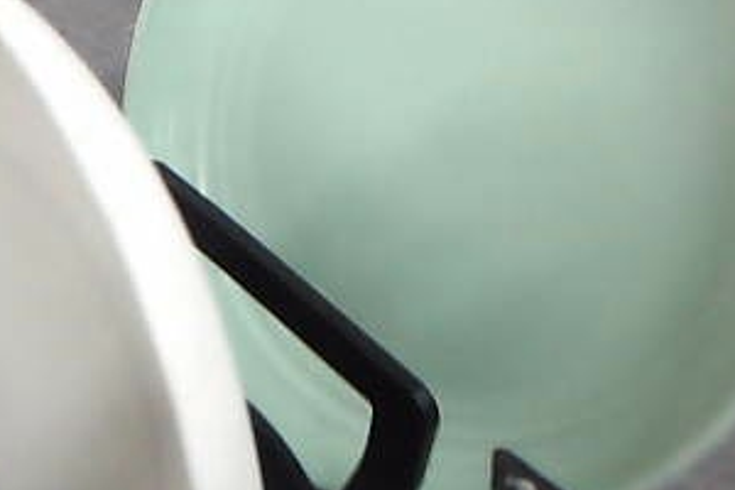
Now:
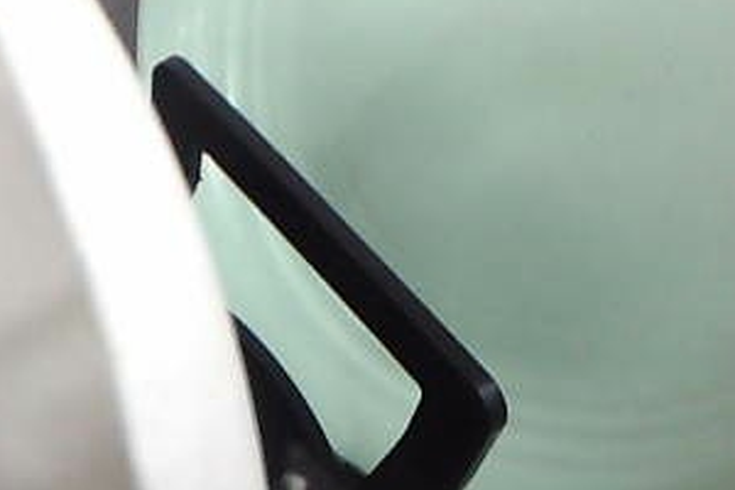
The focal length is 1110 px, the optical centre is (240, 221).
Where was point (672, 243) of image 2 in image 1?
[569, 276]
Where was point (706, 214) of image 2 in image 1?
[592, 249]
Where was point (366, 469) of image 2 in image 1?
out of view
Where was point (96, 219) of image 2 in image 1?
[107, 195]
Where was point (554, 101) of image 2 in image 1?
[465, 173]
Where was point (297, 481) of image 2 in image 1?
on the gripper
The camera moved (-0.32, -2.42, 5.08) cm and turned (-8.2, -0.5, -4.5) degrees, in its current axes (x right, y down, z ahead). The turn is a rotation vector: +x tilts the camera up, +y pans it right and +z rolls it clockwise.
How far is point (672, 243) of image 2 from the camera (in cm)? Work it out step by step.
Same point in image 1: (569, 276)
Lens distortion: small
Corrected for the turn = (569, 276) rotated by (8.2, 0.5, 4.5) degrees = (581, 143)
Shift in y = 143 - 243 = -100 px
Pixels from centre = 143 - 221 = -78 px
Depth = (focal length * move down - pixels from centre * move ahead) / shift = (1110 * (-2.42) - (-78) * 5.08) / (-100) = (-2686.2 - (-396.24)) / (-100) = -2289.96 / (-100) = 22.9 cm
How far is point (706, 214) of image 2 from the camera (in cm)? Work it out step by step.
Same point in image 1: (592, 249)
Lens distortion: small
Corrected for the turn = (592, 249) rotated by (8.2, 0.5, 4.5) degrees = (607, 118)
Shift in x = 607 - 706 = -99 px
Pixels from centre = 607 - 240 = 367 px
Depth = (focal length * move right - pixels from centre * move ahead) / shift = (1110 * (-0.32) - 367 * 5.08) / (-99) = (-355.2 - 1864.36) / (-99) = -2219.56 / (-99) = 22.4 cm
